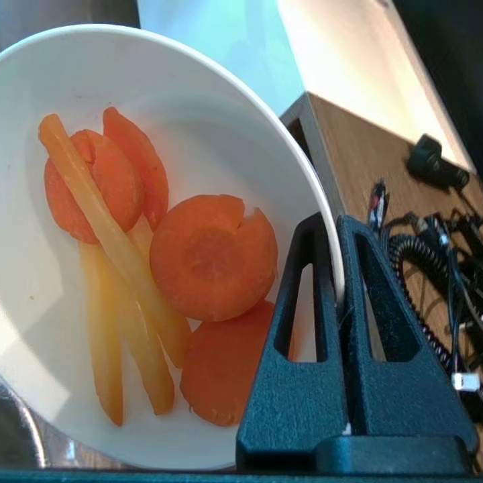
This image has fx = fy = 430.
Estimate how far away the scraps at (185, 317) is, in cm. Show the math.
True size ≈ 10.3 cm
Edges: (138, 128), (212, 422)
Size in pixels = √((212 - 138)² + (422 - 128)²) = 303 px
Distance = focal length × true size / size in pixels = 430 × 10.3 / 303 = 14.6 cm
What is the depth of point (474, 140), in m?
0.744
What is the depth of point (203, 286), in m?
0.146
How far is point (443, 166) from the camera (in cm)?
53.4
